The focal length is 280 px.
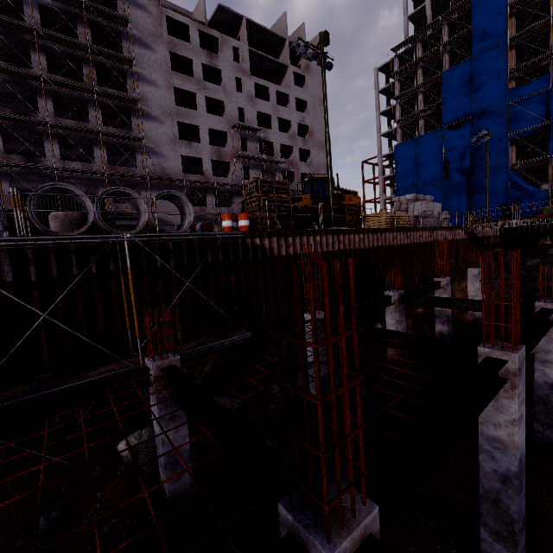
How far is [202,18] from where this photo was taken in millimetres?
40406

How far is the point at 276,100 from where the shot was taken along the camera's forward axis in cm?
4278

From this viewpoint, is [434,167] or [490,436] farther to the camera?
[434,167]

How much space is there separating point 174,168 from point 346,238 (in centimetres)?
2609

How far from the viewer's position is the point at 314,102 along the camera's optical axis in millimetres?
47719

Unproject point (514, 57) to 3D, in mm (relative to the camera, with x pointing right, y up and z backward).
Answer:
(31774, 29237, -36906)

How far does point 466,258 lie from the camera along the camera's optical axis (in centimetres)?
2848

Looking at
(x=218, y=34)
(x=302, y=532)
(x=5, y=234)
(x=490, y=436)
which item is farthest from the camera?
(x=218, y=34)

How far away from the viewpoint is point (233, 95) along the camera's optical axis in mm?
38312

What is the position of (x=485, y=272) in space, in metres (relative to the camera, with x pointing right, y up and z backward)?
(4.06, 0.08, -5.38)

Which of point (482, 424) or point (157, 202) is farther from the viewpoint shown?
point (157, 202)

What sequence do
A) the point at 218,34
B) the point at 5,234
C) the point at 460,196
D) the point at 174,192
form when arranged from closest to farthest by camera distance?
the point at 174,192
the point at 5,234
the point at 218,34
the point at 460,196

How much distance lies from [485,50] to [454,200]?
19.7 metres

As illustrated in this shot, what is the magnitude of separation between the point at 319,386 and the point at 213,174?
45891 mm

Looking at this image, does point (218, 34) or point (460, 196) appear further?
point (460, 196)

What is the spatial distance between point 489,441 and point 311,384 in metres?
5.05

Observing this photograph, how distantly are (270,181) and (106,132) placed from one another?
23575mm

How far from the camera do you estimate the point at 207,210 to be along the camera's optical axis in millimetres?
36406

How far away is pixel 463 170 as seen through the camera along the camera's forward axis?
41.0 m

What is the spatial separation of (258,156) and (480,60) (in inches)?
1319

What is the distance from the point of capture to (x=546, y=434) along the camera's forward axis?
8609 millimetres

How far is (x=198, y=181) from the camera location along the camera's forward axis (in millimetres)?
34438

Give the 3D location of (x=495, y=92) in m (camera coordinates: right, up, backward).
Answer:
(29.68, 25.00, -37.47)
